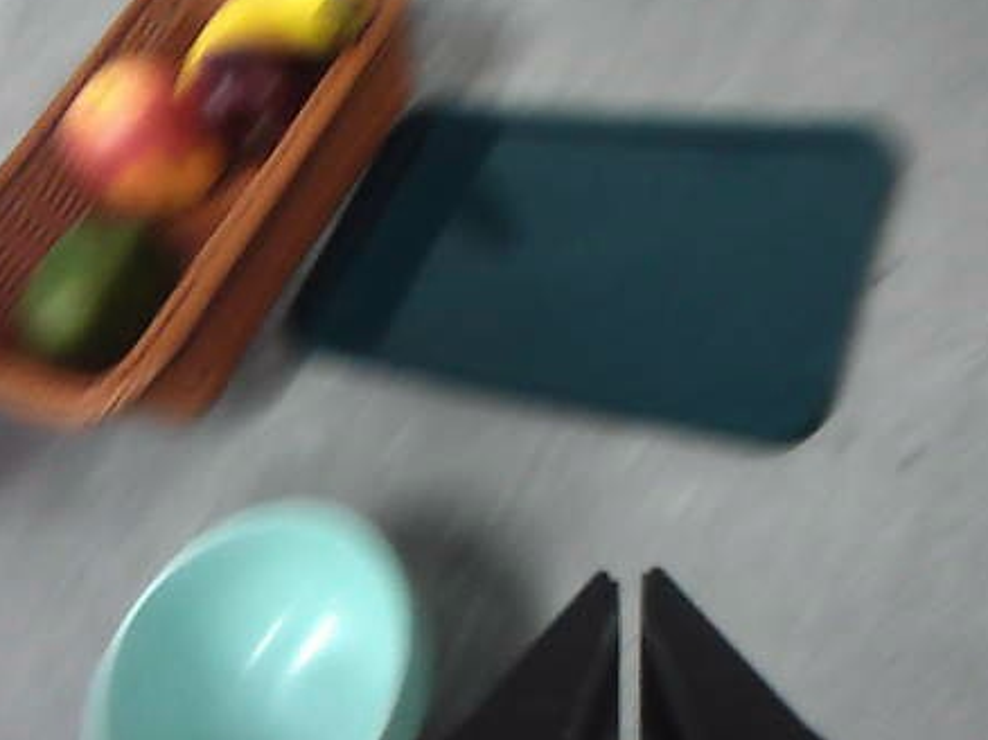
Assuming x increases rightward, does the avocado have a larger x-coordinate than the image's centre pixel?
No
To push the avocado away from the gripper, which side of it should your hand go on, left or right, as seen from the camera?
Right
